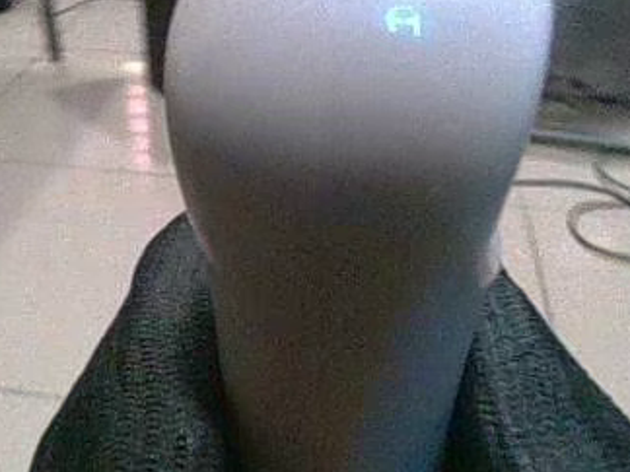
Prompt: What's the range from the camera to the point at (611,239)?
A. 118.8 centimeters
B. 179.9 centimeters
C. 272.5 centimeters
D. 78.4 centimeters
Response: A

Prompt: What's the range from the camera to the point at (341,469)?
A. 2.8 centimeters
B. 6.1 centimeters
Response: B

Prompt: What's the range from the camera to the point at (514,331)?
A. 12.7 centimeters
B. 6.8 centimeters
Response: B

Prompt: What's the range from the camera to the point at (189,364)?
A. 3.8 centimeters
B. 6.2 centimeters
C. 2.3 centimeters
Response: B

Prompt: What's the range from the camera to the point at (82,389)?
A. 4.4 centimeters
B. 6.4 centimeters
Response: B

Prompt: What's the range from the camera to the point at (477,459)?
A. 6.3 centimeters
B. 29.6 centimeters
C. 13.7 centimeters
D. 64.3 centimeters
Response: A

